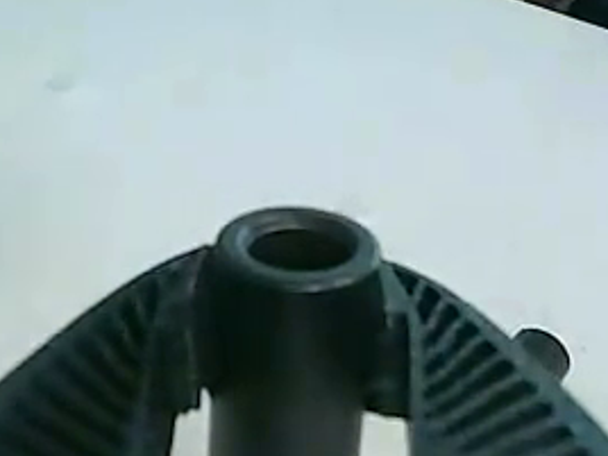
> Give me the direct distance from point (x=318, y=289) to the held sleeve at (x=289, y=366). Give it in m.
0.011 m.
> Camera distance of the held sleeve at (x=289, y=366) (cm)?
12.3 cm.
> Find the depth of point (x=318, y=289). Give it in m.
0.119 m.
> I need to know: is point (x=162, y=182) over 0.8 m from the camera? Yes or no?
No.
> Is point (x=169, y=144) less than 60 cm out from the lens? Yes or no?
Yes.
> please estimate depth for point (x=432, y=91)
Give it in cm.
42.3 cm.
